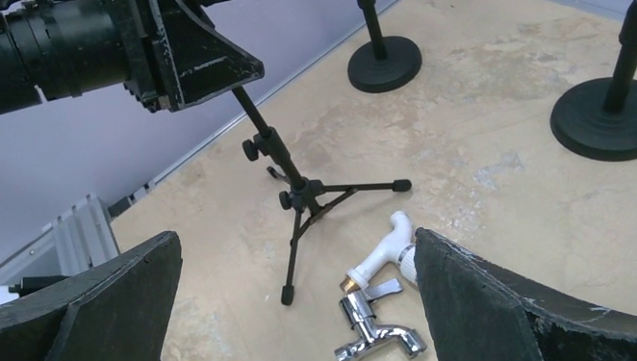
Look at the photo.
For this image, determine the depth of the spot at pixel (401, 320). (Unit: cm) 41.5cm
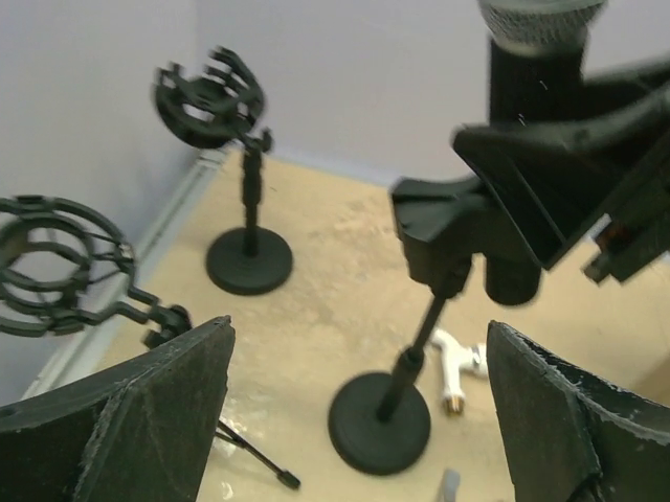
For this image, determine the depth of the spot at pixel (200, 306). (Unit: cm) 54.3cm
